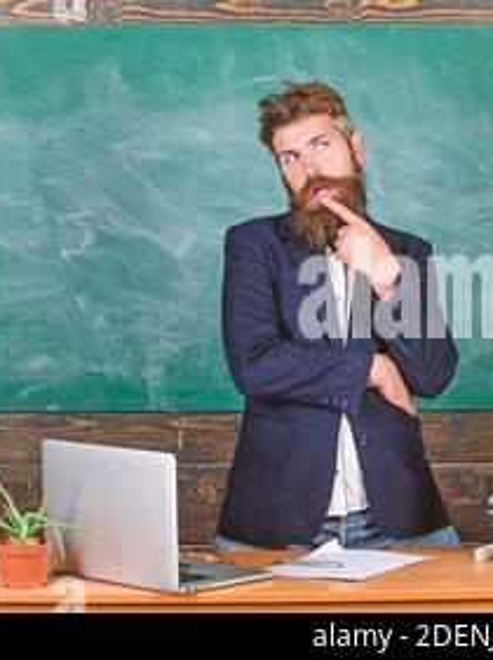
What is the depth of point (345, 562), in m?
2.998
